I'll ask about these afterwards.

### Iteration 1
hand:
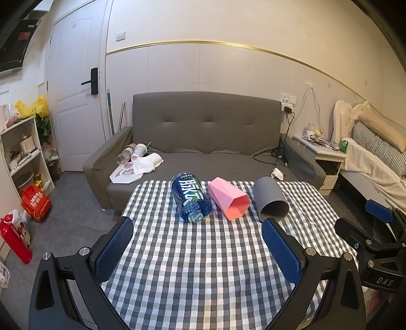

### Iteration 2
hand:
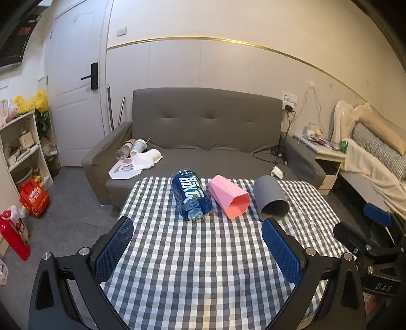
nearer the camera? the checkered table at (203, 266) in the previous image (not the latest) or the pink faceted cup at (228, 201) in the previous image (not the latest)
The checkered table
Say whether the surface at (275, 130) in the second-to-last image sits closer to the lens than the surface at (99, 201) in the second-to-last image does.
No
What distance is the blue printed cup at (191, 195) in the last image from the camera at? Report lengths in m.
0.290 metres
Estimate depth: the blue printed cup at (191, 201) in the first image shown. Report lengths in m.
0.290 metres
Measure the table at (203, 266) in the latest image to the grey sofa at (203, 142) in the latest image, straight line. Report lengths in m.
0.985 metres
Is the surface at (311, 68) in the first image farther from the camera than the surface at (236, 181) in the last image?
Yes
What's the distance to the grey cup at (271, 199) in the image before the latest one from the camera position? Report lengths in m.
0.288 metres
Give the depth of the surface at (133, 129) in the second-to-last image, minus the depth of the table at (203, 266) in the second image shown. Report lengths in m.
0.879 metres
